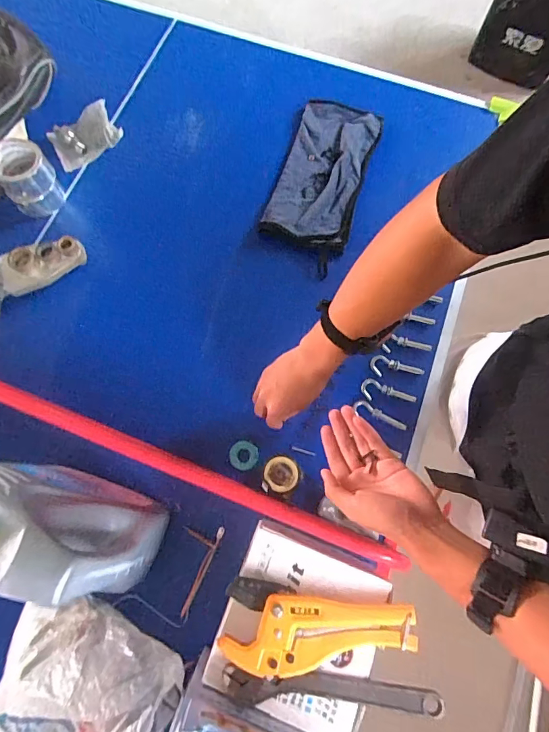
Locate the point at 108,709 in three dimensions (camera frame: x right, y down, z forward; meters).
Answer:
(-0.171, 0.353, 0.446)

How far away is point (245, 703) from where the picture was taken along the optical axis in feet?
1.538

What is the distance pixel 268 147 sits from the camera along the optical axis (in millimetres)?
810

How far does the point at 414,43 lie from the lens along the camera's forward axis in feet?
5.612

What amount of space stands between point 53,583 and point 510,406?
0.482 metres

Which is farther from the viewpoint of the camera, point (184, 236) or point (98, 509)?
point (184, 236)

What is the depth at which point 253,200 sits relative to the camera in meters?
0.836

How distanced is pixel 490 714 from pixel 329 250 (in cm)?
138.0

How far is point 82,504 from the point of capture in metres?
0.471

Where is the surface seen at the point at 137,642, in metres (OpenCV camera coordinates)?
(-0.160, 0.322, 0.503)

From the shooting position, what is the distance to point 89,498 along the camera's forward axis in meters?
0.493

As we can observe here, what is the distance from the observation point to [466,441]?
0.574 meters

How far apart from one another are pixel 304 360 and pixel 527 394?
0.822ft

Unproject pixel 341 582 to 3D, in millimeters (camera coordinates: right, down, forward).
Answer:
(81, 258, 508)

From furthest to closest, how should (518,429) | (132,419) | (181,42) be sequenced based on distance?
(181,42) > (132,419) > (518,429)

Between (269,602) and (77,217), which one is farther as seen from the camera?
(77,217)

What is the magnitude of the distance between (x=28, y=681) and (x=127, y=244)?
2.251ft

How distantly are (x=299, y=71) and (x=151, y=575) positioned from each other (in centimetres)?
96.0

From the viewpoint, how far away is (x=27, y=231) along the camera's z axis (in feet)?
2.565

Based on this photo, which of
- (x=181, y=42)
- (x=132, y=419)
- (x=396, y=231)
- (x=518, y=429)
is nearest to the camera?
(x=396, y=231)

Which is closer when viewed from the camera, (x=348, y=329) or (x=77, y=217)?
(x=348, y=329)

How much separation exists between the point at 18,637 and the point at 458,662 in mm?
1281

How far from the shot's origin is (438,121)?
80.4cm
